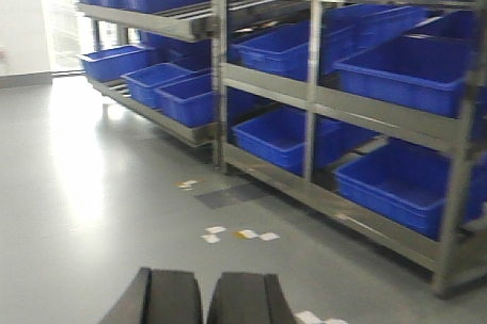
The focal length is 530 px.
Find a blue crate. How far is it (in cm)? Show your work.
Position in the image: (145, 81)
Edge pixels: (133, 98), (168, 63)
Span in pixels = √((168 - 133)² + (98 - 63)²) = 49 px
Real span ≈ 31.6 cm
Depth = focal length · real span / span in pixels = 530 · 31.6 / 49 = 341.8 cm
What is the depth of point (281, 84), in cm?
205.1
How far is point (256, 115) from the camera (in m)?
2.525
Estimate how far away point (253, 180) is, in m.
2.516
